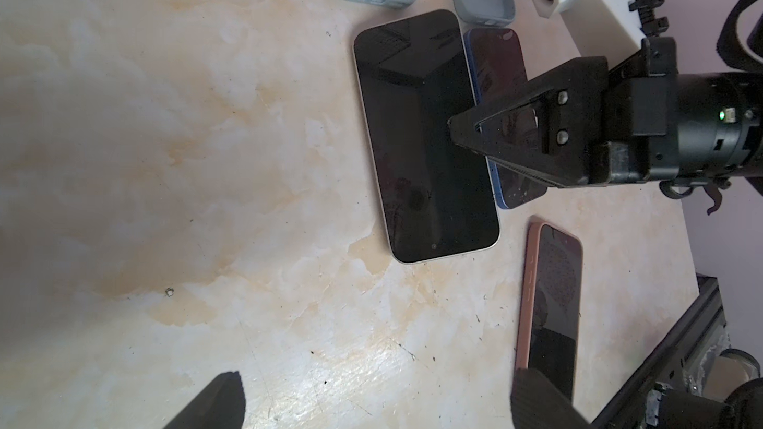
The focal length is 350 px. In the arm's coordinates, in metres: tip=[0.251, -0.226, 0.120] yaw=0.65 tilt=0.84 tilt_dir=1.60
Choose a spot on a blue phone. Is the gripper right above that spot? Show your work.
Blue phone: pixel (499, 63)
Spot straight below the gripper: (263, 330)
Offset right in the image ≈ 0.193 m
Offset up in the image ≈ 0.194 m
Image right, in the arm's axes = (cos(yaw), sin(yaw)) = (cos(0.65), sin(0.65)) = (0.796, 0.605)
Image up, in the arm's axes = (-sin(yaw), cos(yaw)) = (-0.605, 0.796)
Move = offset right * image right + offset up * image up = 0.193 * (0.796, 0.605) + 0.194 * (-0.605, 0.796) = (0.036, 0.271) m
New position = tip + move = (0.251, -0.226) + (0.036, 0.271) = (0.287, 0.045) m
Distance to move = sqrt(0.036^2 + 0.271^2) = 0.273 m
Lined up (within 0.02 m)? 0.273 >= 0.02, so no
